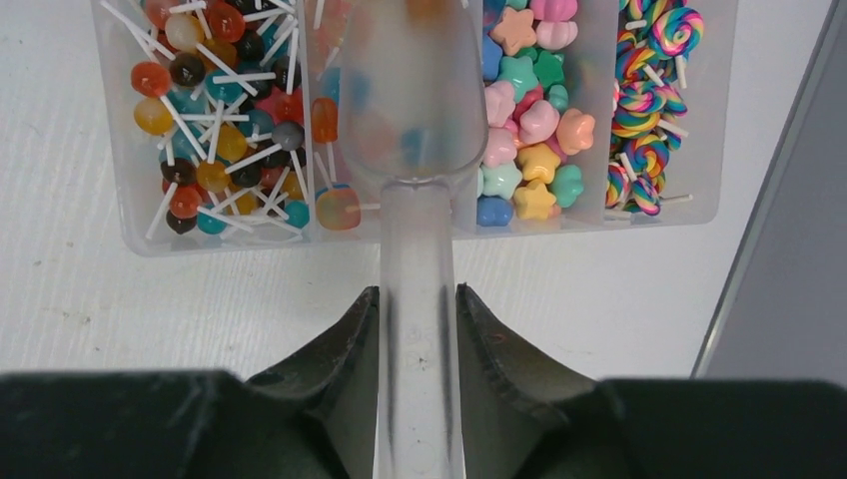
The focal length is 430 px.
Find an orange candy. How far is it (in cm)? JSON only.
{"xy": [151, 77], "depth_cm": 17.1}
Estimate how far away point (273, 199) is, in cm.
20.5
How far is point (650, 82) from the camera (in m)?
0.240
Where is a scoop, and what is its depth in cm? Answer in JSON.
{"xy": [413, 125], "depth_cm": 12.7}
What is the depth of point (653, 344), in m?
0.318
